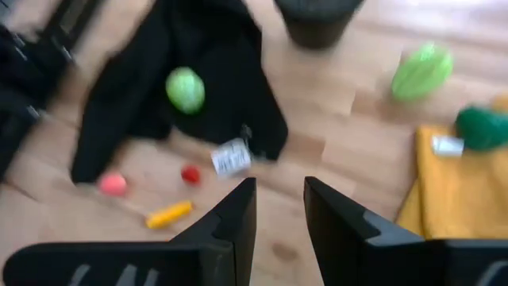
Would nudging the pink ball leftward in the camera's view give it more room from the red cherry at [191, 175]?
yes
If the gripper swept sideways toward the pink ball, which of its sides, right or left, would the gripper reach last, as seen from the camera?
left
